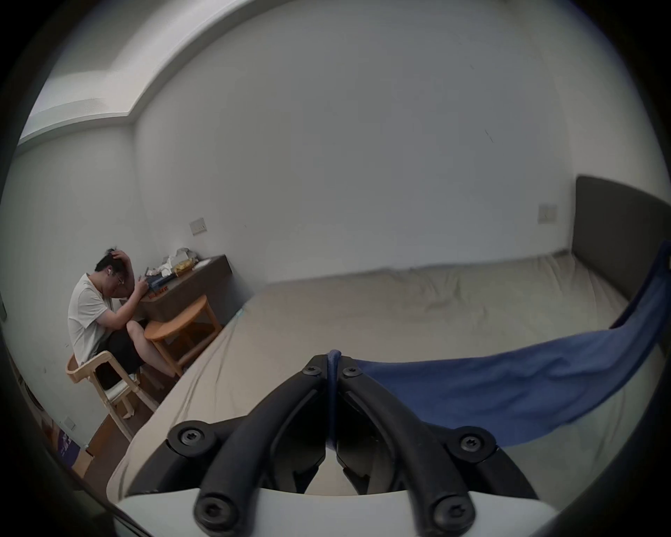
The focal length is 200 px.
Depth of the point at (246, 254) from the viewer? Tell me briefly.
It's roughly 118 cm from the lens.
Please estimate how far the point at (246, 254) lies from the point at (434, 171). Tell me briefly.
About 115 cm, straight-line.
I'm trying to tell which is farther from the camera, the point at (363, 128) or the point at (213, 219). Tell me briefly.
The point at (213, 219) is further away.
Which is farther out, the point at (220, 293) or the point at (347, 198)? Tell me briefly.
That would be the point at (220, 293).
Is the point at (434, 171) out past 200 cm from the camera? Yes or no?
No
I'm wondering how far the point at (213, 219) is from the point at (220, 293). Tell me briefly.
Close to 61 cm.
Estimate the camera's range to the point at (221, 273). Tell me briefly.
Maybe 118 cm.
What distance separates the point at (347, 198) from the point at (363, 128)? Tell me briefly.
About 35 cm, straight-line.
